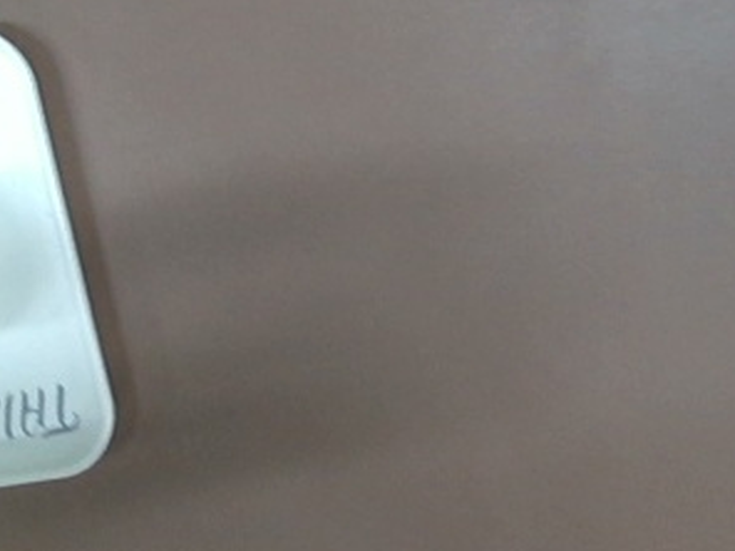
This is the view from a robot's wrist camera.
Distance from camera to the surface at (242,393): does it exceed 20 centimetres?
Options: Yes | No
Yes
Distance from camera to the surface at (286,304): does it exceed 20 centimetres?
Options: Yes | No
Yes
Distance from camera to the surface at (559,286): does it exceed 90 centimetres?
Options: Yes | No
No
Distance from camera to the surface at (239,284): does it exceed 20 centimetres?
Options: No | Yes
Yes
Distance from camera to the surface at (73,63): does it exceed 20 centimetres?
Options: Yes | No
Yes
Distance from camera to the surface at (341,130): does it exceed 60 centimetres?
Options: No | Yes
No
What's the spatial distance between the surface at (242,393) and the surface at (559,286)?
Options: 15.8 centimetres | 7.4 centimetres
15.8 centimetres
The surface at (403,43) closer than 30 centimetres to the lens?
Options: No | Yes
No
